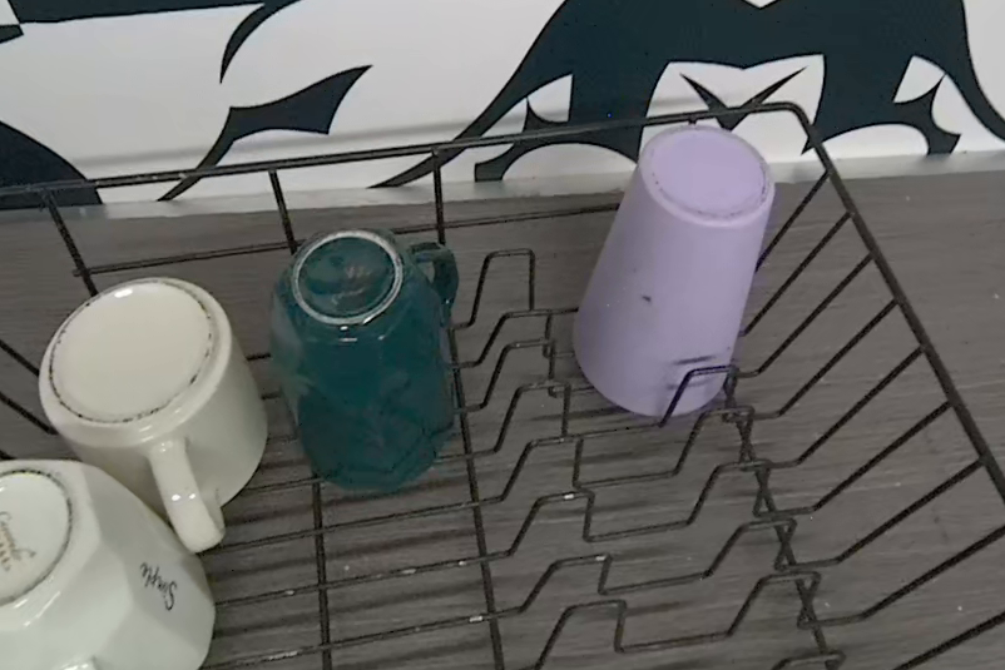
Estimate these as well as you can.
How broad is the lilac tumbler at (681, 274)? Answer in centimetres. 7.2 centimetres
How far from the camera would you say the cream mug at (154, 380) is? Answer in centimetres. 35.3 centimetres
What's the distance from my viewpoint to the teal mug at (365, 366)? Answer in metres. 0.347 metres
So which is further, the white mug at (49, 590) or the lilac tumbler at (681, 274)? the lilac tumbler
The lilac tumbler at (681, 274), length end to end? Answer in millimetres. 152 millimetres
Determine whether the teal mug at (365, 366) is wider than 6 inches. no
